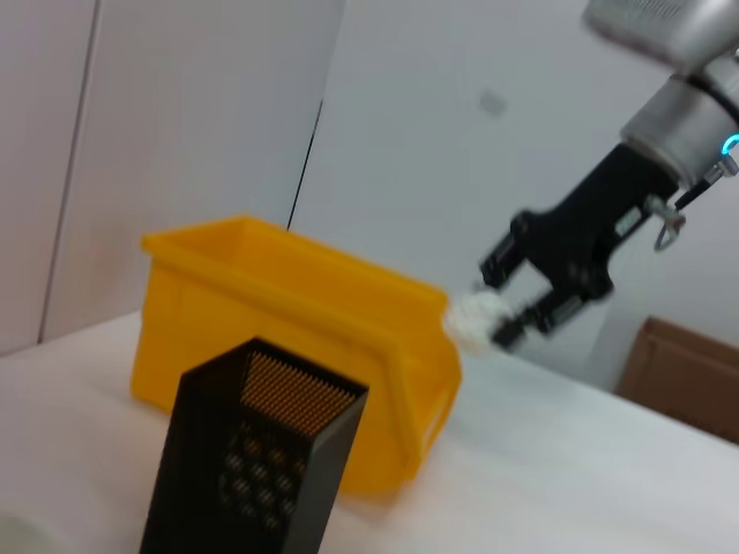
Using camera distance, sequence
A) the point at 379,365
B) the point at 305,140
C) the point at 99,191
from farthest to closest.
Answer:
the point at 305,140, the point at 99,191, the point at 379,365

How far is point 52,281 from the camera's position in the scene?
0.523 metres

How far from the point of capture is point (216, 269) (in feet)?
1.466

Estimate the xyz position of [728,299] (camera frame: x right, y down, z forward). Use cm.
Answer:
(135.1, 7.2, 262.3)

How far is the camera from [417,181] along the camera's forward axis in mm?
861

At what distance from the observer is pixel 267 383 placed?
0.389 metres

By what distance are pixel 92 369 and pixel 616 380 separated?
8.475 ft

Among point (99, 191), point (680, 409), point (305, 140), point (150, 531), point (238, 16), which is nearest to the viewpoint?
point (150, 531)

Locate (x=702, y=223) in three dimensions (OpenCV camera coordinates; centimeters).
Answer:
(123.6, -20.6, 257.9)

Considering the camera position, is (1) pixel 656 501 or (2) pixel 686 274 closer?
(1) pixel 656 501

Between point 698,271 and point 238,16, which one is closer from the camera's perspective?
point 238,16

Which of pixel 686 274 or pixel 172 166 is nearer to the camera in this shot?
pixel 172 166

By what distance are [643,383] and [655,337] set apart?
0.572ft

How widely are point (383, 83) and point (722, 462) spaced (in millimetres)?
552

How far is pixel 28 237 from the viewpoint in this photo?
48.2cm

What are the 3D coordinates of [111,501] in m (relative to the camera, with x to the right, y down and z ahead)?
(-0.139, 0.123, 0.394)

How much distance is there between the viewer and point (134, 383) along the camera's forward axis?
1.636 feet

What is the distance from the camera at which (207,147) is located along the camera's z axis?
25.77 inches

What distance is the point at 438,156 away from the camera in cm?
84.9

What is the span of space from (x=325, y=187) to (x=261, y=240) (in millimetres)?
329

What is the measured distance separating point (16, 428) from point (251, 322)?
0.154m

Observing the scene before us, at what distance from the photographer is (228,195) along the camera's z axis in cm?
72.6

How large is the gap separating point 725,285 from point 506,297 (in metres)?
2.103
